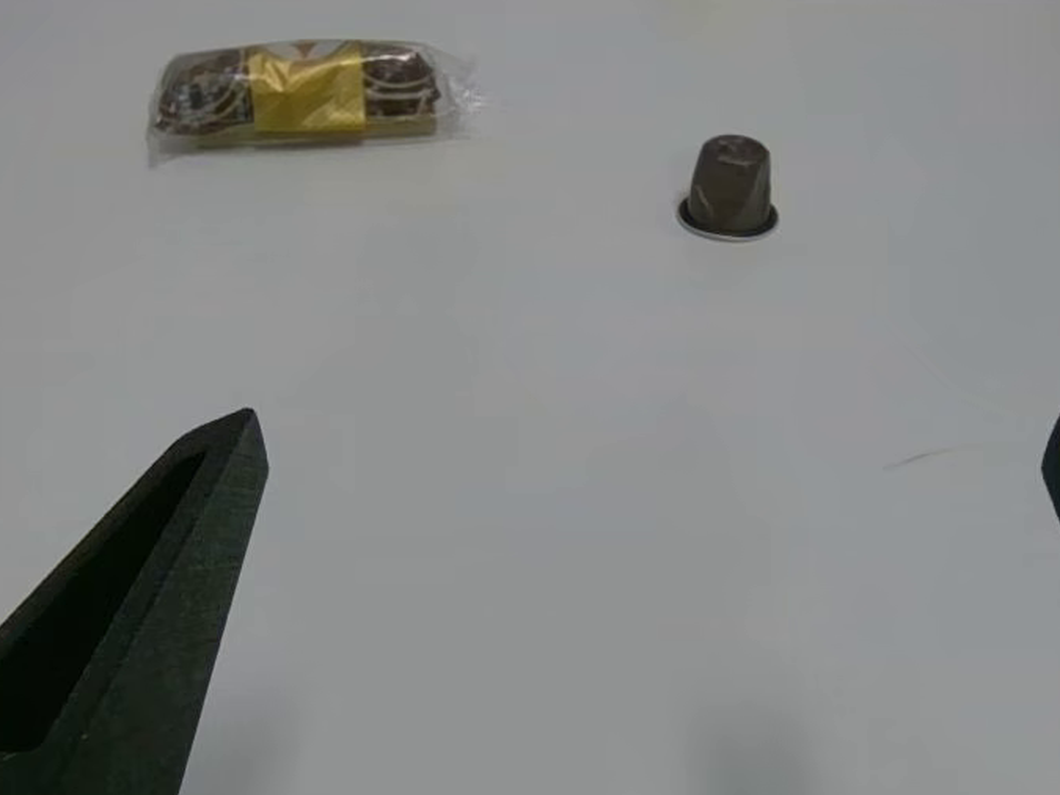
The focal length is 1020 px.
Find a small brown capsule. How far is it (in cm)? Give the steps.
Location: (729, 189)
Edge pixels: (727, 134), (727, 238)
Size in the image = 238 - 134 = 104 px
True size: about 3.5 cm
Depth = focal length * true size / size in the image = 1020 * 3.5 / 104 = 34.3 cm
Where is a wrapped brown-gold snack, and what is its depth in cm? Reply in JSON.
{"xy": [310, 88], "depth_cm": 38.2}
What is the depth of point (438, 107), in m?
0.41
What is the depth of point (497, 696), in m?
0.22
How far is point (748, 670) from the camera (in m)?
0.22
